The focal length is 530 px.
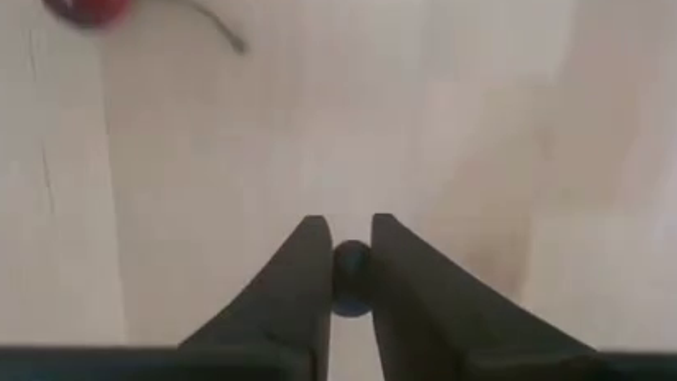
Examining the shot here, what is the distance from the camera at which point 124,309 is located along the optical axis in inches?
6.87

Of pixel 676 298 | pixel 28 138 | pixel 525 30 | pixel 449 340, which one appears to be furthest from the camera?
pixel 676 298

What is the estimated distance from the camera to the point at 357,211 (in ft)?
0.59

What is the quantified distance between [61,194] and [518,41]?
14.9 cm

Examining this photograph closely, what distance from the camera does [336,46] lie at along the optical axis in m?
0.16

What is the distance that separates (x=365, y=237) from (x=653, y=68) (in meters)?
0.11

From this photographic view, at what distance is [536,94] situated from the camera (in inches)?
7.02

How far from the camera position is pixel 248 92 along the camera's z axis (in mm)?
157

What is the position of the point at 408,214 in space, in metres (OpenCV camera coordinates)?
(0.023, 0.008, 0.185)

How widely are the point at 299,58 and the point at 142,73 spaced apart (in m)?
0.05

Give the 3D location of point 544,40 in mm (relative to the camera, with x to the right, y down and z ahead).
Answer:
(65, -48, 172)

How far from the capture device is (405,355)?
0.255ft

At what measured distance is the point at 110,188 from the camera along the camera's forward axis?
0.16 metres

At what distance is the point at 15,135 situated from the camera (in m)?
0.15

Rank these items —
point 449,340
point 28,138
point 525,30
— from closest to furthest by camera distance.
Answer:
point 449,340, point 28,138, point 525,30

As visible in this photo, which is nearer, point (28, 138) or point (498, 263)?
point (28, 138)

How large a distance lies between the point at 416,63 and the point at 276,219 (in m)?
0.07

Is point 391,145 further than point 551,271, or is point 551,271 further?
point 551,271

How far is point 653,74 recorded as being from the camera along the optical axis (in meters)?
0.18

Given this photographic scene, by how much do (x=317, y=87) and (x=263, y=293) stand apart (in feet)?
0.32

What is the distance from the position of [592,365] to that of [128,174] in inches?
5.75

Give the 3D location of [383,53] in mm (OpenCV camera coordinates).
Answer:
(13, -42, 161)

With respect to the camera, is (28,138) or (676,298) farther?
(676,298)
